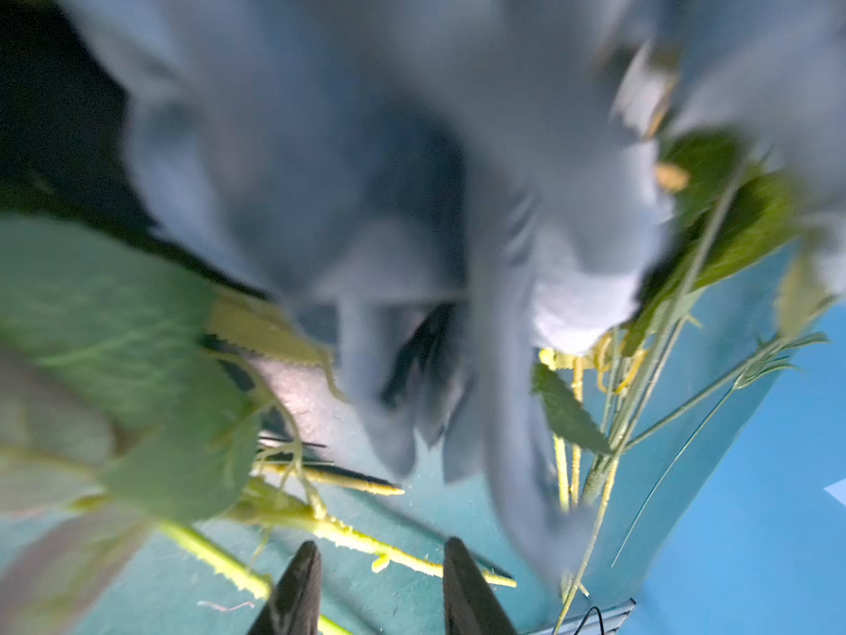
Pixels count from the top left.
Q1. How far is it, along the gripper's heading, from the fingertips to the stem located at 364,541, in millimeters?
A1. Roughly 43 mm.

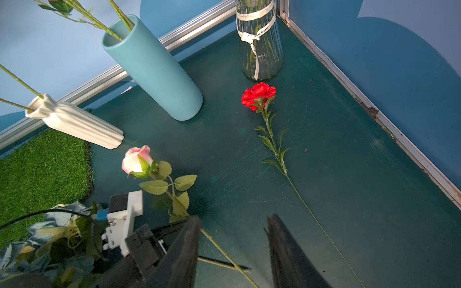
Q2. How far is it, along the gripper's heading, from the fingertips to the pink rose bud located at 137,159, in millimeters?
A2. Roughly 199 mm.

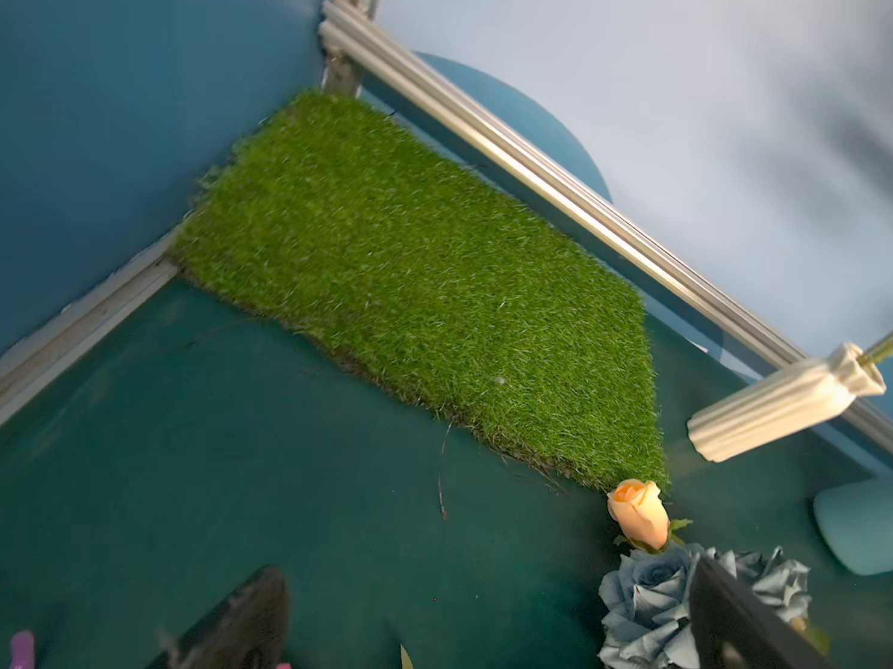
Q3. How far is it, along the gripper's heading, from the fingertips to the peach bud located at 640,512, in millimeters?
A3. Roughly 173 mm.

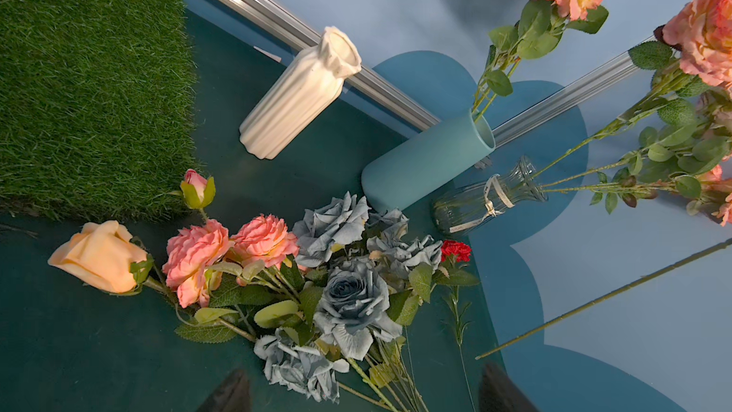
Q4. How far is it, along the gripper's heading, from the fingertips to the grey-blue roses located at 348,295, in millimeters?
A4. Roughly 169 mm.

